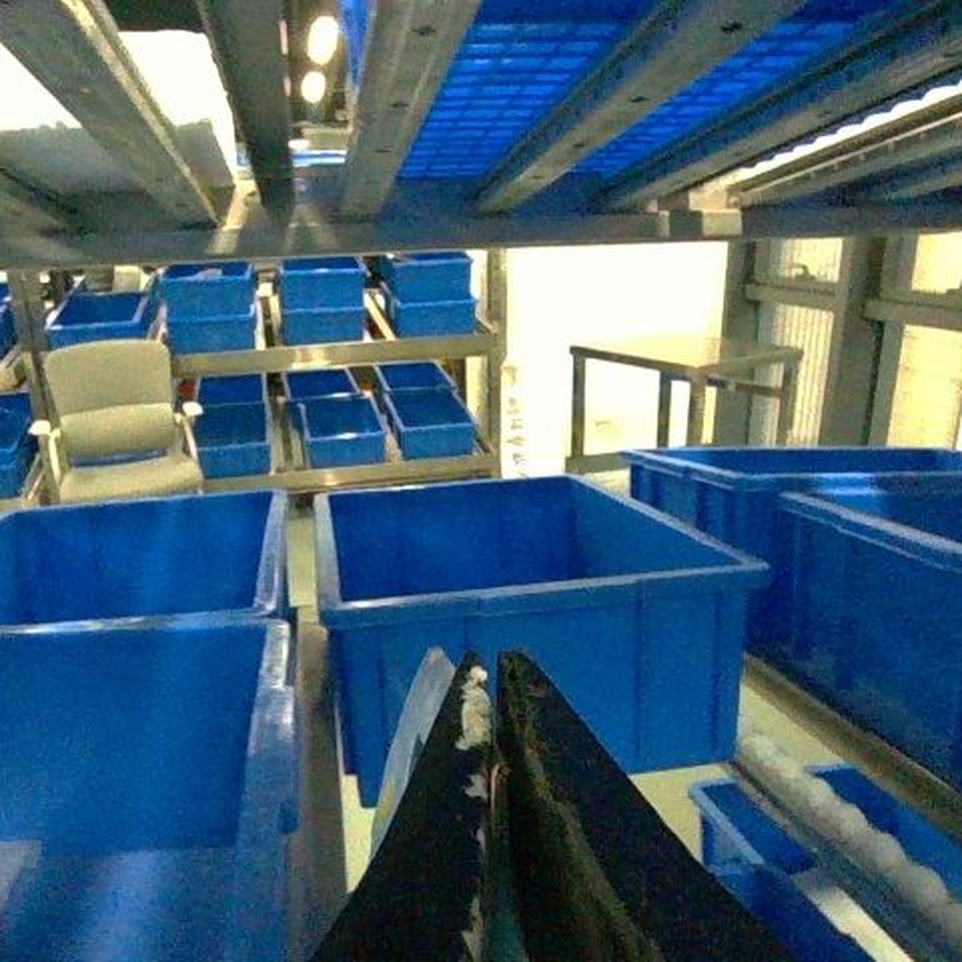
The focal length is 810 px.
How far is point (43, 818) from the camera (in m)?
0.554
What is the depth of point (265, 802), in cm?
33.2
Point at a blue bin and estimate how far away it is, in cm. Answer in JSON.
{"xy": [656, 672], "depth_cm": 64.2}
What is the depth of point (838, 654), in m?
0.683
